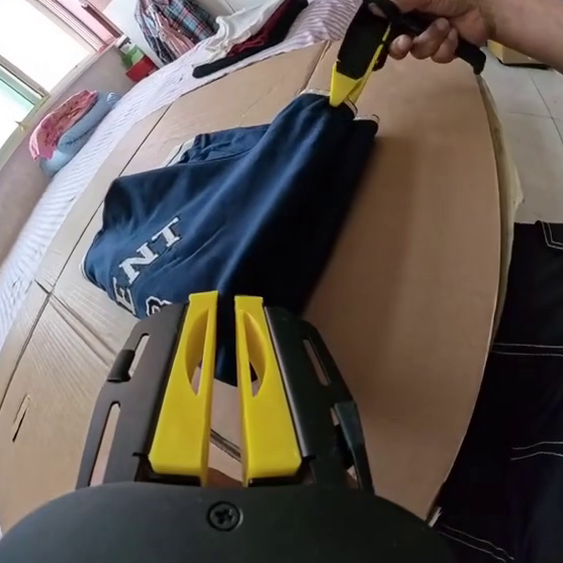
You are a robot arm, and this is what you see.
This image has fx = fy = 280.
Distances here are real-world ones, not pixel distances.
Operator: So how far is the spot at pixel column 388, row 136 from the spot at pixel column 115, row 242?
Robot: 43.3 centimeters
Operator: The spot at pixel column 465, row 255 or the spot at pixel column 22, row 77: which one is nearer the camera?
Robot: The spot at pixel column 465, row 255
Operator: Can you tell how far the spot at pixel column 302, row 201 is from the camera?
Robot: 29.0 centimeters
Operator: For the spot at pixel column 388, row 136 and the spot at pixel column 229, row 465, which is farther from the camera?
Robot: The spot at pixel column 388, row 136
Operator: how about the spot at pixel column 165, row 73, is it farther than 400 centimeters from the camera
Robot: No
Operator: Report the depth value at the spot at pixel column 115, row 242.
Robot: 39.9 centimeters
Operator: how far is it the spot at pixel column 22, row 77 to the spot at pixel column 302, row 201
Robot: 384.4 centimeters
